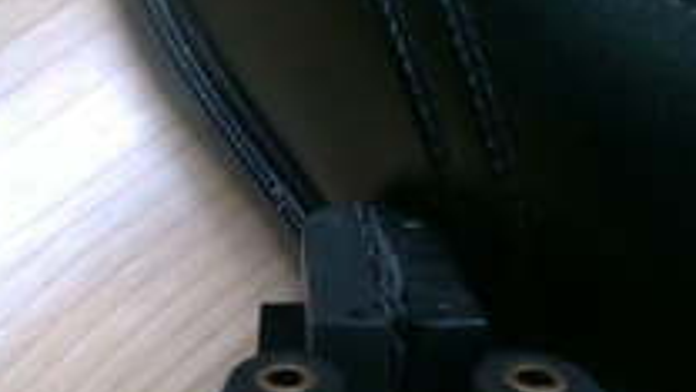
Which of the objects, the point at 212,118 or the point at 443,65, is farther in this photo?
the point at 212,118

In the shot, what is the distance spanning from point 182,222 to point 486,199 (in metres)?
0.07

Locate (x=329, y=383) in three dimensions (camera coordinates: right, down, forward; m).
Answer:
(-0.002, 0.019, 0.073)

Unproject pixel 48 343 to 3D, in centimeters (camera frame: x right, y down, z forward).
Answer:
(-5.3, 2.6, 12.2)

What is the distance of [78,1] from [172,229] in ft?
0.16

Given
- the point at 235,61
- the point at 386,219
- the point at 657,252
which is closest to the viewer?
the point at 657,252

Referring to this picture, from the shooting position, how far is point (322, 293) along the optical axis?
0.08 m

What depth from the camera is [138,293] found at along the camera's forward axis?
0.13 m

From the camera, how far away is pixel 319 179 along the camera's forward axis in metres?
0.12

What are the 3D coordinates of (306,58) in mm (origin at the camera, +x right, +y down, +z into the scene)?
(-6, -19, 104)

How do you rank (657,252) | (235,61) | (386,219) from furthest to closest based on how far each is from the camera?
(235,61)
(386,219)
(657,252)

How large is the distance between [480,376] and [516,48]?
0.117 ft

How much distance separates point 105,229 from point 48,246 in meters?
0.01

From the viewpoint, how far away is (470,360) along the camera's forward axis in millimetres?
81

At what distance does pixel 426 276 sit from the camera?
88 mm

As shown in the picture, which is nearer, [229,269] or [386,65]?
[386,65]

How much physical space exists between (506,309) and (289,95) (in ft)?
0.15

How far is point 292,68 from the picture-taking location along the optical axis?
0.358 feet

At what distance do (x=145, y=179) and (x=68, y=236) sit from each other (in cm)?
1.8

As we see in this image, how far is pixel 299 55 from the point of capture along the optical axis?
10.5 cm

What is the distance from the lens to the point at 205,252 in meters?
0.14

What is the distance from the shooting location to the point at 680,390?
8.0 centimetres
